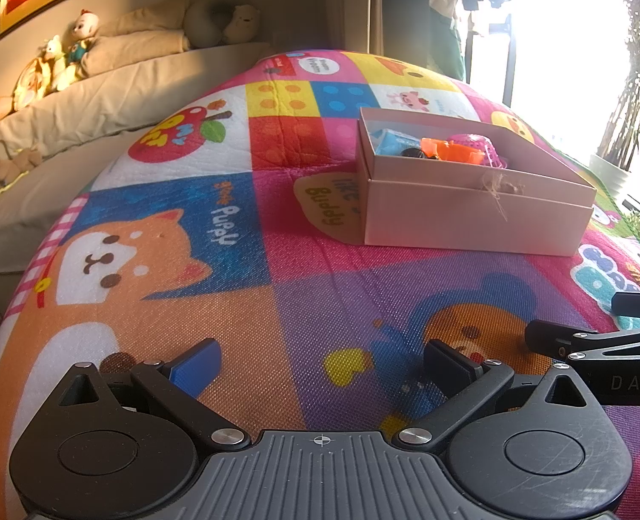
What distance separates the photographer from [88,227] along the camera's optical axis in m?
0.247

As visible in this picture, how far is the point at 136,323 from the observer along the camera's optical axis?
0.529 ft

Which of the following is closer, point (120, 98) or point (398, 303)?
point (398, 303)

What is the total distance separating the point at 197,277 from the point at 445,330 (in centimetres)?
15.8

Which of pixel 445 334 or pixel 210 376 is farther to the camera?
pixel 445 334

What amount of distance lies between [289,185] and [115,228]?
178mm

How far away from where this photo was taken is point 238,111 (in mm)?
381

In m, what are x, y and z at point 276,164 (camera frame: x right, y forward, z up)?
(-0.051, 0.356, 0.111)

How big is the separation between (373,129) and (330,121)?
0.090m

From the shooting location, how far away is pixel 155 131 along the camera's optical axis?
36.4 centimetres

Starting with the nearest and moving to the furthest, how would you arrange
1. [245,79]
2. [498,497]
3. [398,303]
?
[498,497], [398,303], [245,79]

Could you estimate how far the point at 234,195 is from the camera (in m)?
0.300

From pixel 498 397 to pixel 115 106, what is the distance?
1.351m

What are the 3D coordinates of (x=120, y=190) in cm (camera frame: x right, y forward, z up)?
(-22.5, 30.1, 8.0)

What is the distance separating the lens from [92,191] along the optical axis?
0.967 feet

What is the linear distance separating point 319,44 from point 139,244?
1146 millimetres

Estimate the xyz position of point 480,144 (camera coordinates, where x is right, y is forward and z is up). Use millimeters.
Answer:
(157, 268, 114)

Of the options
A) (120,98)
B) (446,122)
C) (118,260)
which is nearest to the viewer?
(118,260)

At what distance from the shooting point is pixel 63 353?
13.2 cm

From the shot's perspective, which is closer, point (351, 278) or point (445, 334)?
point (445, 334)

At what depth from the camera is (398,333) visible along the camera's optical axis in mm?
163

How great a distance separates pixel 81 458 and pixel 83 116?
4.557ft

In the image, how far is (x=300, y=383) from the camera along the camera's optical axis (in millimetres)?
139
